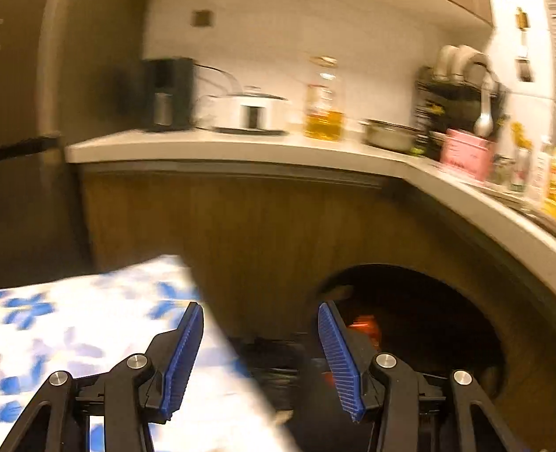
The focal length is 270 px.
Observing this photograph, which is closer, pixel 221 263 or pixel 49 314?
pixel 49 314

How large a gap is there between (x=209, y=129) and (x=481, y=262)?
945 mm

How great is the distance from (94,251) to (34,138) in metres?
0.437

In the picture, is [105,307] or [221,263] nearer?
[105,307]

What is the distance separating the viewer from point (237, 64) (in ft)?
3.449

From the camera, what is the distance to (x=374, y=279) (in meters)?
0.324

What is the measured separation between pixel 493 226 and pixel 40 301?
0.720 m

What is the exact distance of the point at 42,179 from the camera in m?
0.527

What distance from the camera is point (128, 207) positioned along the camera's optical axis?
0.720 m

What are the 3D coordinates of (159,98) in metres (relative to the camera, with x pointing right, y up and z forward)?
(-0.415, 0.462, 0.837)

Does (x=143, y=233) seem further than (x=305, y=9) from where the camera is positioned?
No

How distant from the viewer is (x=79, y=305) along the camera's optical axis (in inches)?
11.47

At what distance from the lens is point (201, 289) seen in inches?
33.23

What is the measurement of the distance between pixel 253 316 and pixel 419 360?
2.211ft

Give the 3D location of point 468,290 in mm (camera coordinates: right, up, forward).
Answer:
(383, -120, 439)

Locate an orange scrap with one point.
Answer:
(365, 327)

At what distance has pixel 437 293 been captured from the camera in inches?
11.83

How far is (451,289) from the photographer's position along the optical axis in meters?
0.286
